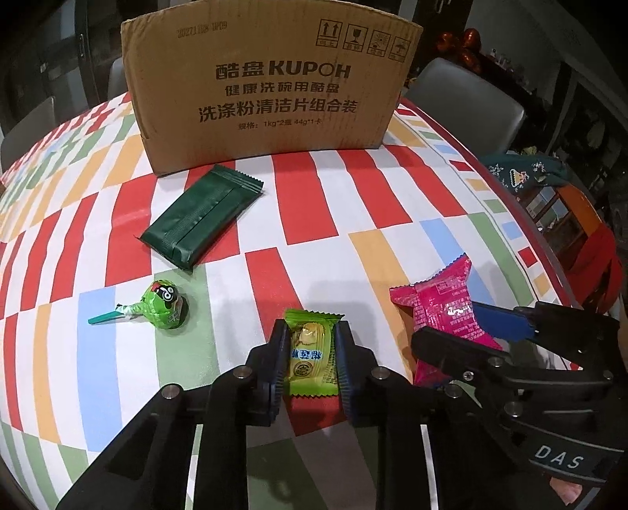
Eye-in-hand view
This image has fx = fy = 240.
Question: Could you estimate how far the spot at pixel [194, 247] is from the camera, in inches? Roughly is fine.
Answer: Roughly 5 in.

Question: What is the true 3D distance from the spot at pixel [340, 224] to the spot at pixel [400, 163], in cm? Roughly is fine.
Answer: About 12 cm, straight-line.

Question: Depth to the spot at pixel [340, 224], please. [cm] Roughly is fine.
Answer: The depth is 17 cm.

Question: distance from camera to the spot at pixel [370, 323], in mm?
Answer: 135 mm from the camera.

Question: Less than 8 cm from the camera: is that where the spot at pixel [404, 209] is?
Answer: No

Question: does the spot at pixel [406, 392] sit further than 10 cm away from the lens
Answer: No

